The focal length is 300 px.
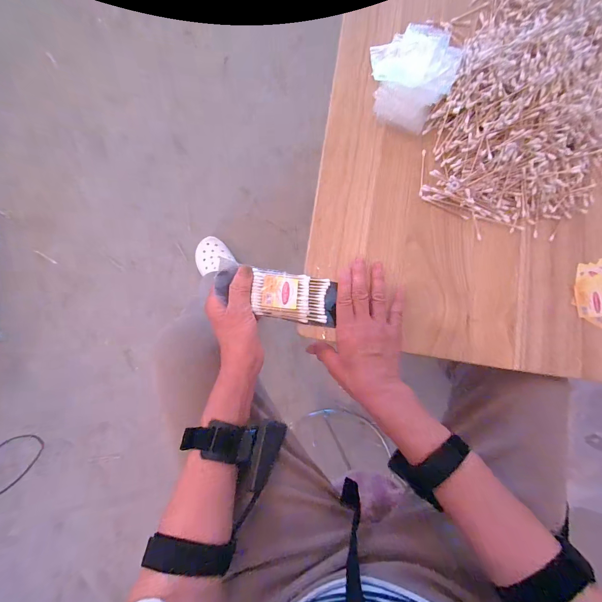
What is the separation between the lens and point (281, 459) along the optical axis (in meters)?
0.397

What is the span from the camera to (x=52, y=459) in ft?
2.888

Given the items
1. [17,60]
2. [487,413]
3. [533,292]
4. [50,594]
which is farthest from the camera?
[17,60]

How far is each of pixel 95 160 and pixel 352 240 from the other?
0.986 m

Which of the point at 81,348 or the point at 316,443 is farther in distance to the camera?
the point at 81,348

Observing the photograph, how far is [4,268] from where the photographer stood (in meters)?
0.858

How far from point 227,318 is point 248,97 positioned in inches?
38.75

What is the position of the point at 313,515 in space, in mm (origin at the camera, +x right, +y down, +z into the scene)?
(15, 265, 369)

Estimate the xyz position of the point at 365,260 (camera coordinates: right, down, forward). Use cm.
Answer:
(8.6, -5.5, 40.0)

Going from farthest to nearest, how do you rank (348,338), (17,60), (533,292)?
(17,60) → (533,292) → (348,338)

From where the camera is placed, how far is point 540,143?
0.387 meters

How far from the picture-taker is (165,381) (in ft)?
3.173

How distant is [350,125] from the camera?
433 mm

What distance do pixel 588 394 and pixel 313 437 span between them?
2.127 ft

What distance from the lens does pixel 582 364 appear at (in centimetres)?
40.1

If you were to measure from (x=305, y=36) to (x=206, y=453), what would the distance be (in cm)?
123.9

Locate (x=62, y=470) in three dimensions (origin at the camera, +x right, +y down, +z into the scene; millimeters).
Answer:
(-709, 502, 886)

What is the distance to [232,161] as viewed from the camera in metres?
0.995

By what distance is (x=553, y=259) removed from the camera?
1.376 feet

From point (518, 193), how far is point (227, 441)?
0.491 metres

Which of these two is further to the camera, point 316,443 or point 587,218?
point 316,443

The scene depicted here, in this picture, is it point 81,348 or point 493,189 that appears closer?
point 493,189

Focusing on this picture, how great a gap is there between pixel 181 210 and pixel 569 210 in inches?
37.12
